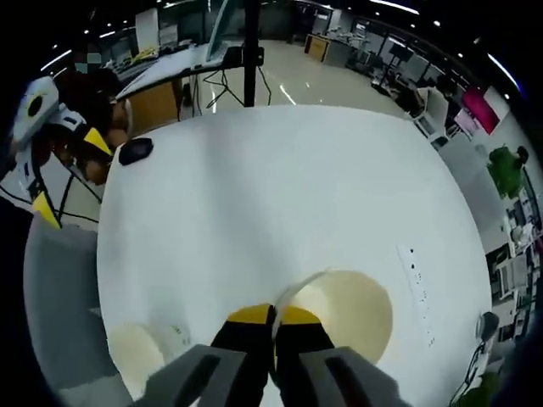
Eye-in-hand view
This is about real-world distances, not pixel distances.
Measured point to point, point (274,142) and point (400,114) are 3407 mm apart.
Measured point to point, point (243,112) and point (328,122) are 235 mm apart.
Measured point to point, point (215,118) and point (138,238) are 333 mm apart.
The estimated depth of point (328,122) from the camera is 427 mm.
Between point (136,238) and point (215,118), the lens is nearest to point (136,238).
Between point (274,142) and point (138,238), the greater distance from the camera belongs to point (274,142).
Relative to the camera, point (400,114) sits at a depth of 2195 mm.
